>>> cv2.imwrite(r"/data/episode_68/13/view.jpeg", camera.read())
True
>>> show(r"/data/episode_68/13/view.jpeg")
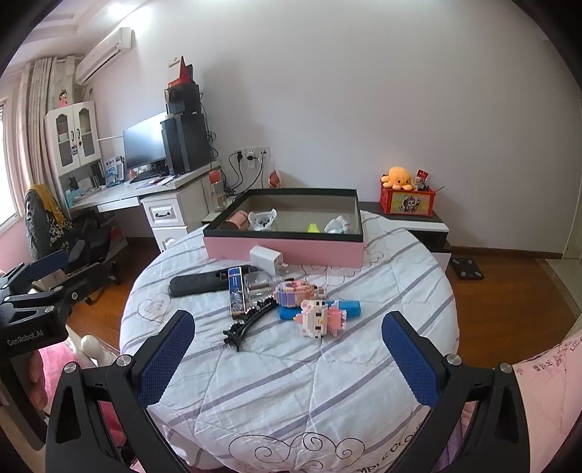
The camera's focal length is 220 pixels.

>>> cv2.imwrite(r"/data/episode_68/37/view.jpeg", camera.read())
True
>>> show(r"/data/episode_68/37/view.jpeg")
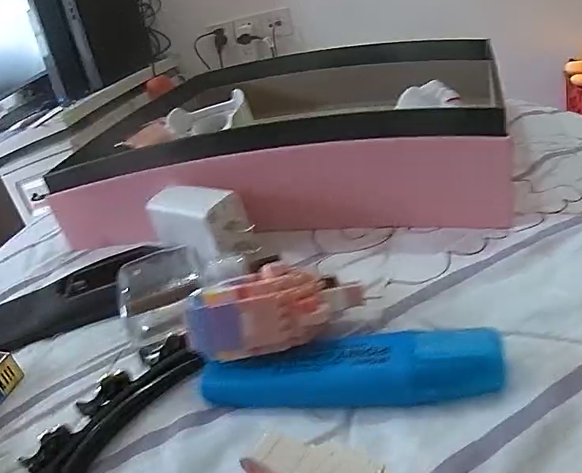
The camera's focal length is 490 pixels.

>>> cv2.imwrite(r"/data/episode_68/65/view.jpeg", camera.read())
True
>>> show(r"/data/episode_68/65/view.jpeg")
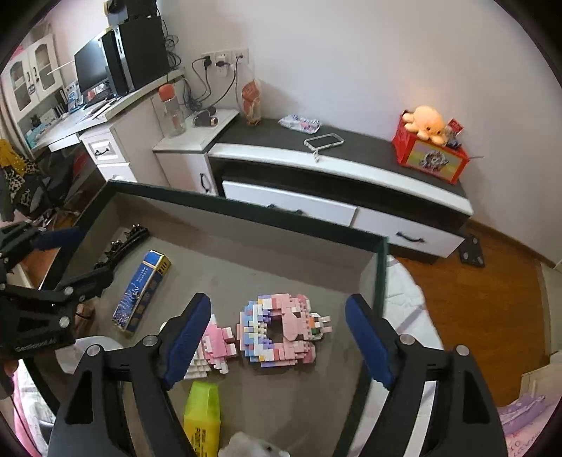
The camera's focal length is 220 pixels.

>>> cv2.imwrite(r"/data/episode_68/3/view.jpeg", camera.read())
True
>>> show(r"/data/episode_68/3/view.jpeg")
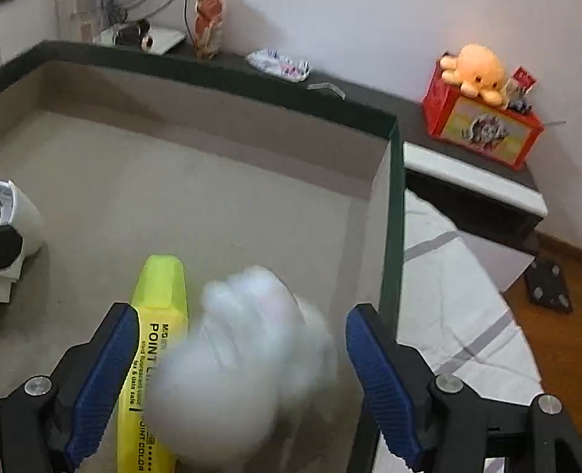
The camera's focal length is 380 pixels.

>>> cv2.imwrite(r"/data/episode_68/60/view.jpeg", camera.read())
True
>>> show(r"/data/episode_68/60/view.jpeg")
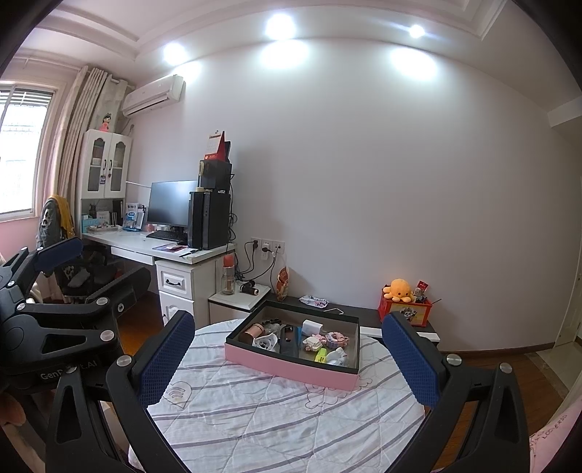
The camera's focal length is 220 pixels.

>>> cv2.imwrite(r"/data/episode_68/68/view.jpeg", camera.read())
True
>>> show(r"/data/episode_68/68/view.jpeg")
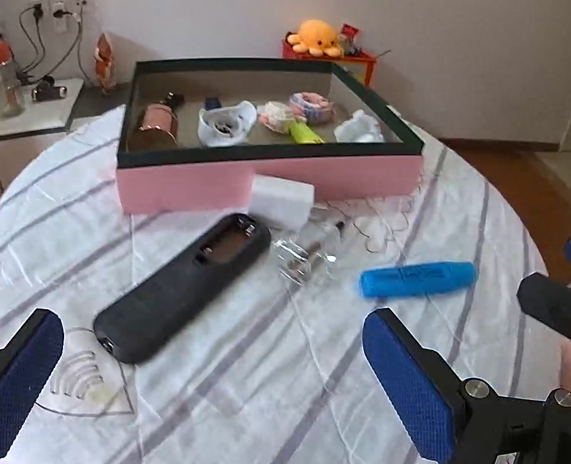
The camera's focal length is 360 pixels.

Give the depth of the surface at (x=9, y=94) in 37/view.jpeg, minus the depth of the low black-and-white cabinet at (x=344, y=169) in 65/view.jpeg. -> 0.714 meters
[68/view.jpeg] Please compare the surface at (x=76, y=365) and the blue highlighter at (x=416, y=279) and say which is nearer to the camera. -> the surface at (x=76, y=365)
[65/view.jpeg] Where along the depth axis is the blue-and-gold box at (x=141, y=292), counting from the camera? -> 0.155 meters
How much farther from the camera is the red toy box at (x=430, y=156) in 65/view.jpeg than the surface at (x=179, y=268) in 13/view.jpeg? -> 0.298 meters
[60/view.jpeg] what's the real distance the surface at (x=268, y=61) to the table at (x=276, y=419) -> 2.142 meters
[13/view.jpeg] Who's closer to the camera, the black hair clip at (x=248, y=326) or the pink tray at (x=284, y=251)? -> the black hair clip
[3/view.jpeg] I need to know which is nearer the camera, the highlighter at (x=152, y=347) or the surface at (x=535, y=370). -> the highlighter at (x=152, y=347)
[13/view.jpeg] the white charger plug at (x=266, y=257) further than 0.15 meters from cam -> yes
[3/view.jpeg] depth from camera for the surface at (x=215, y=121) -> 0.247 meters
